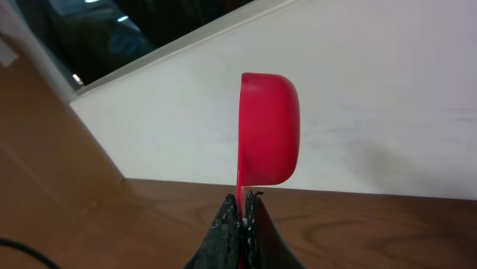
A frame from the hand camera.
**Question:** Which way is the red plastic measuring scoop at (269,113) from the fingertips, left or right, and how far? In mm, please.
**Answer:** The lateral offset of the red plastic measuring scoop at (269,113) from the gripper fingertips is 13 mm to the right.

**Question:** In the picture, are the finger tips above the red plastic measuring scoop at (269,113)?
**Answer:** No.

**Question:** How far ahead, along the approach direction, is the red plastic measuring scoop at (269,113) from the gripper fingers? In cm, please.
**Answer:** Only counting the approach direction, the red plastic measuring scoop at (269,113) is forward of the fingertip plane by 1.7 cm.

